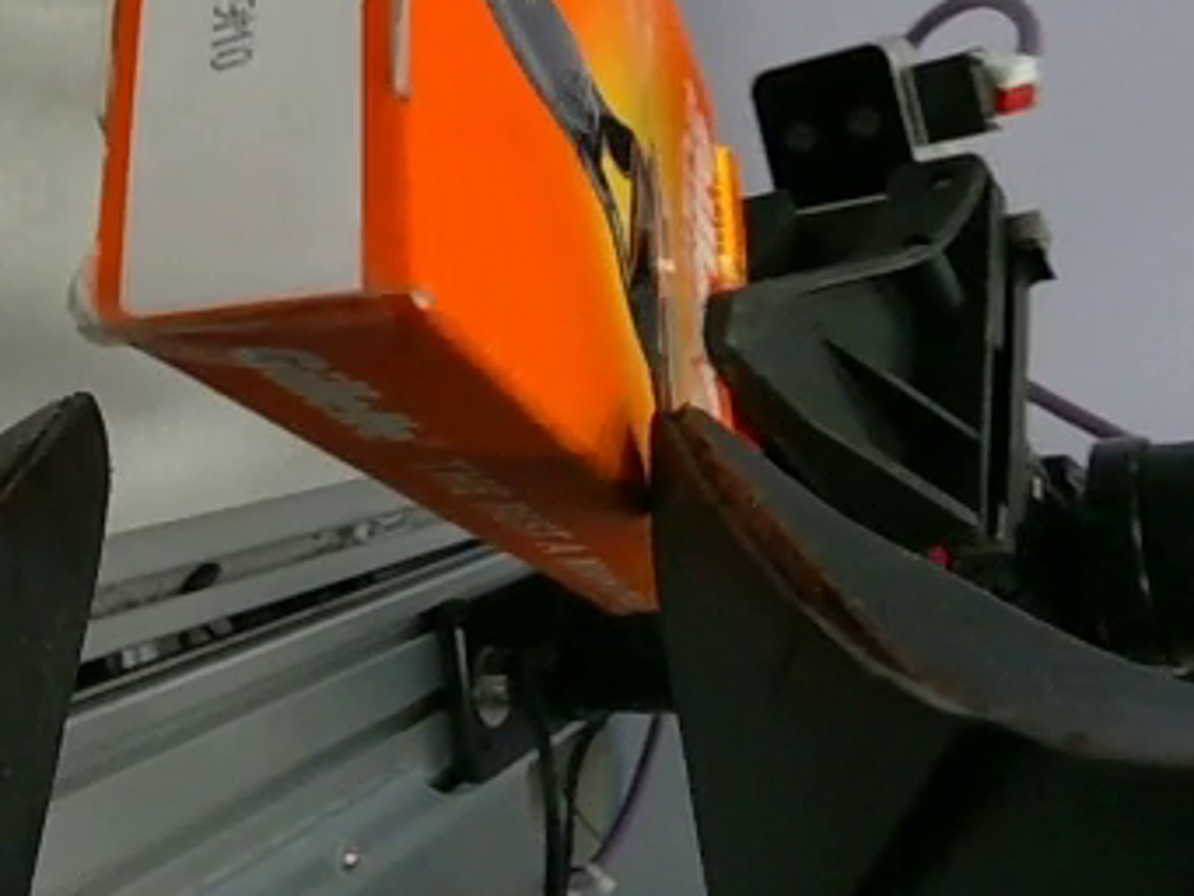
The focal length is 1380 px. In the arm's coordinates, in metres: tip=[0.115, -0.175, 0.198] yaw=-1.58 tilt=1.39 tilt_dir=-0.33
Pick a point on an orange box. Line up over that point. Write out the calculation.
Orange box: at (418, 204)
Going straight down, the gripper lands at: (384, 429)
Gap right in the picture ≈ -0.053 m (measured parallel to the ground, though from here the point appears right of the landing spot)
Gap up in the picture ≈ 0.002 m
Picture right, in the arm's axes = (cos(yaw), sin(yaw)) = (cos(-1.58), sin(-1.58)) = (-0.009, -1.000)
Picture up, in the arm's axes = (-sin(yaw), cos(yaw)) = (1.000, -0.009)
Move = gap right * picture right + gap up * picture up = -0.053 * (-0.009, -1.000) + 0.002 * (1.000, -0.009) = (0.002, 0.053) m
New position = tip + move = (0.115, -0.175) + (0.002, 0.053) = (0.117, -0.122) m
Distance to move = sqrt(0.002^2 + 0.053^2) = 0.053 m
Already lined up (within 0.02 m)? 0.053 >= 0.02, so no
